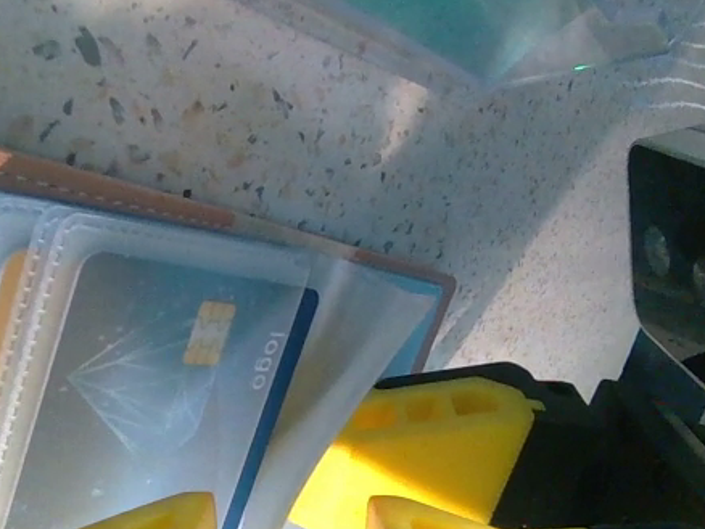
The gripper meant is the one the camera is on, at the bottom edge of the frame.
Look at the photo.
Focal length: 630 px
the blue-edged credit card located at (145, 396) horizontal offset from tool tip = left by 0.9 inches
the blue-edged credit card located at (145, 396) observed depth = 3.8 inches
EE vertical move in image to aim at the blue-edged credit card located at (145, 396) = up
